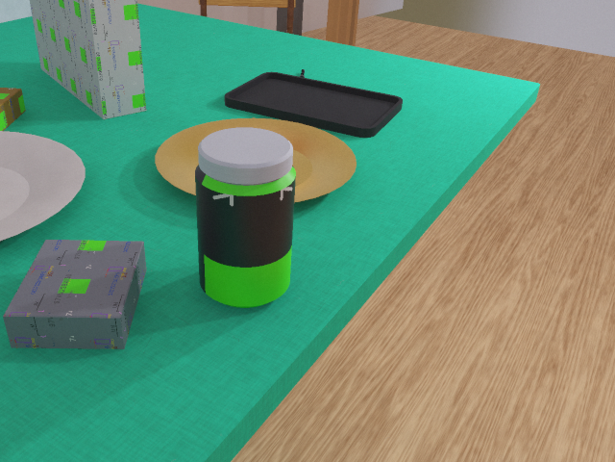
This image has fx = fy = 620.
### Tell me which of the jar at pixel (245, 216) and the tray at pixel (315, 103) sits nearer to the lens.
the jar

### Please determine whether the point at (326, 99) is closer to the camera than the point at (288, 179). (yes/no)
no

### does the point at (82, 269) exceed 20cm in distance from the camera
(yes/no)
yes

### Using depth, how far is the tray at pixel (315, 103) from the jar at pixel (245, 216)? Roughly is fine.
about 44cm

### Find the depth of the point at (115, 25). Roughly is fine.
about 69cm

### distance the point at (367, 123) and the point at (82, 269)
Roughly is fine.
about 43cm

### Camera-to-point at (404, 108) range? Roughly is fine.
about 81cm

